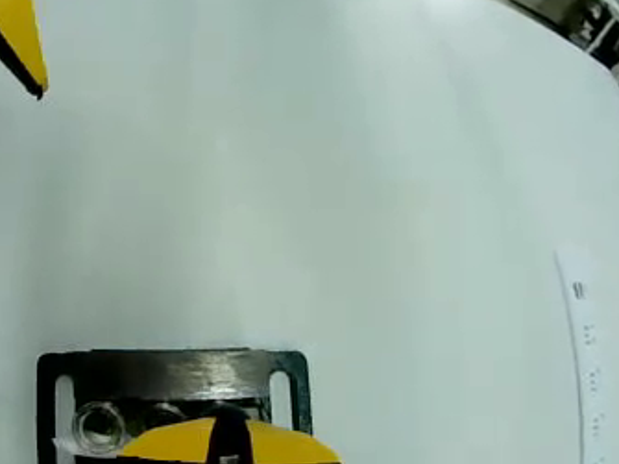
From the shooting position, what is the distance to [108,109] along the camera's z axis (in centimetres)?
22.9

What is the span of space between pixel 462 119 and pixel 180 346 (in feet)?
1.019

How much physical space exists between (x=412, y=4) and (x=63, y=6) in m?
0.396

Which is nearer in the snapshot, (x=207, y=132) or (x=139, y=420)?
(x=139, y=420)

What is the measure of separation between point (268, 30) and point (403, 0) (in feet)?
0.719

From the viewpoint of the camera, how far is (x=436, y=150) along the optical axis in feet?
1.012

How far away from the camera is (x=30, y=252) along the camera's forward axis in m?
0.176

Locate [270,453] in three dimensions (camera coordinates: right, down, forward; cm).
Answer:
(-0.7, 5.4, 8.5)

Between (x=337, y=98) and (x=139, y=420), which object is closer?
(x=139, y=420)

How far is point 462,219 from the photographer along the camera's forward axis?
287 mm

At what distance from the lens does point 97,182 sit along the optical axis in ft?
0.677

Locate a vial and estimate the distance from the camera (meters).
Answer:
(100, 424), 0.121 meters

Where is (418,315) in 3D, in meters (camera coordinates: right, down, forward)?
(0.071, 0.052, 0.240)

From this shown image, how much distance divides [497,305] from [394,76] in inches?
8.36

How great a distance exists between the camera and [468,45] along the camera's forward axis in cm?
41.9

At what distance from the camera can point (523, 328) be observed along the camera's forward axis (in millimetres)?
268

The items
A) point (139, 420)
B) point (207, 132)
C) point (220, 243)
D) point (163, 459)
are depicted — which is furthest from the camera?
point (207, 132)

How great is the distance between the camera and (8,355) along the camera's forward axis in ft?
0.494
